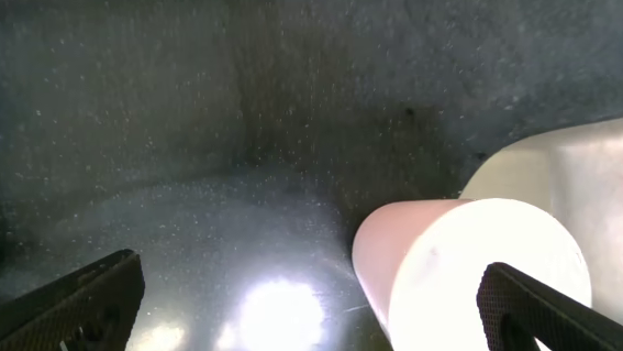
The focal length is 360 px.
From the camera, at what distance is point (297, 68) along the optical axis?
0.654 ft

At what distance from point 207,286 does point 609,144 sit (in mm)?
277

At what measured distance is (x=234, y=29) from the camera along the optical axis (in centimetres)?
19.1

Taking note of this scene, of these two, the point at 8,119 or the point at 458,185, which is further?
the point at 458,185

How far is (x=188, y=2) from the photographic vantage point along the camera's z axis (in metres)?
0.184

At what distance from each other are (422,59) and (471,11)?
0.156ft

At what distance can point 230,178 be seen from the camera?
19.2 cm

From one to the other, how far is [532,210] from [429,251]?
42 millimetres

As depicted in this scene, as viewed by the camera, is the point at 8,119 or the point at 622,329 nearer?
the point at 622,329

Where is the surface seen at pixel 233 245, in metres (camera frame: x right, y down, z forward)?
(-0.043, 0.038, 0.193)

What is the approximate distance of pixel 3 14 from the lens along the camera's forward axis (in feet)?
0.536

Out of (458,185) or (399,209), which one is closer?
(399,209)

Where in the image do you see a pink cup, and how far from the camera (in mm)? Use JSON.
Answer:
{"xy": [465, 269], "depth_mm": 127}

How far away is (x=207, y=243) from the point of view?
0.190 metres

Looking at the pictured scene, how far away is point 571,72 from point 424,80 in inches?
4.31

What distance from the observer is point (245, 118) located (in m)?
0.193

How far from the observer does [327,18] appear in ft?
0.666

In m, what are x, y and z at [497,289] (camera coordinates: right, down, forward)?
(0.046, 0.029, 0.092)
